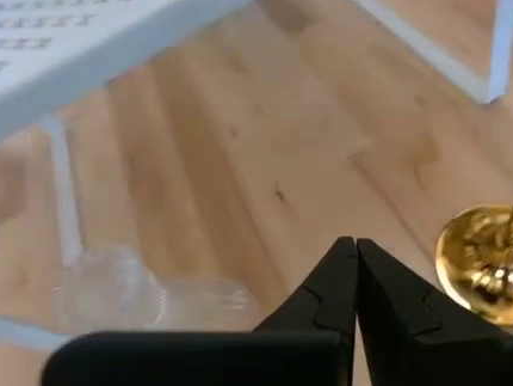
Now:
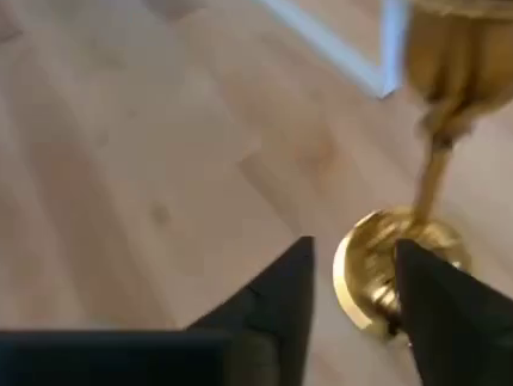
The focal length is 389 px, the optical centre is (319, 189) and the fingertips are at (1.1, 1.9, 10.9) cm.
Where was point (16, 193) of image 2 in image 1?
[166, 167]
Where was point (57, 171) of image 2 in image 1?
[198, 154]
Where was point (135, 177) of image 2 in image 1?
[260, 164]
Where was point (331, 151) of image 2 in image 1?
[434, 150]
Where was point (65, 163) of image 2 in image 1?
[204, 148]
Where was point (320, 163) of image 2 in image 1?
[423, 161]
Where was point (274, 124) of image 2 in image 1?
[382, 126]
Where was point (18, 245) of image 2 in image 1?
[168, 208]
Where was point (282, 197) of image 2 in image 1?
[388, 190]
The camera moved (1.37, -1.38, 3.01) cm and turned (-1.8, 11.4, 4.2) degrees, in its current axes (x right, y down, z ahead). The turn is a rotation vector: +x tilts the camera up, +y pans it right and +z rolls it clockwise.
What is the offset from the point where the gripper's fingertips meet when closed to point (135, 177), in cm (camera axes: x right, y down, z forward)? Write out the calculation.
Same point in image 1: (260, 164)
Lens distortion: small
Without the rotation = (260, 164) rotated by (1.8, -11.4, -4.2) degrees = (175, 158)
Parallax in x = 175 − 135 = 40 px
Pixels from centre = 175 − 319 = -144 px
Depth = (focal length × move right − pixels from centre × move ahead) / parallax = (389 × 1.37 − (-144) × 3.01) / 40 = (532.93 − (-433.44)) / 40 = 966.37 / 40 = 24.2 cm
Right of the camera = (x − centre x) × depth / focal length = (135 − 319) × 24.2 / 389 = -11.4 cm
Down from the camera = (y − centre y) × depth / focal length = (177 − 189) × 24.2 / 389 = -0.7 cm
From the fingertips = (right, down, depth) − fingertips = (-11.4, -0.7, 24.2) − (1.1, 1.9, 10.9) = (-12.5, -2.6, 13.3) cm
If I closed now, would that point be between the fingertips? no
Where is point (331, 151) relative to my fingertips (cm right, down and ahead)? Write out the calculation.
Same point in image 1: (434, 150)
Lens distortion: small
Without the rotation = (434, 150) rotated by (1.8, -11.4, -4.2) degrees = (350, 134)
Parallax in x = 350 − 331 = 19 px
Pixels from centre = 350 − 319 = 31 px
Depth = (focal length × move right − pixels from centre × move ahead) / parallax = (389 × 1.37 − 31 × 3.01) / 19 = (532.93 − 93.31) / 19 = 439.62 / 19 = 23.1 cm
Right of the camera = (x − centre x) × depth / focal length = (331 − 319) × 23.1 / 389 = 0.7 cm
Down from the camera = (y − centre y) × depth / focal length = (151 − 189) × 23.1 / 389 = -2.3 cm
From the fingertips = (right, down, depth) − fingertips = (0.7, -2.3, 23.1) − (1.1, 1.9, 10.9) = (-0.4, -4.2, 12.2) cm
If I closed now, would that point be between the fingertips? no
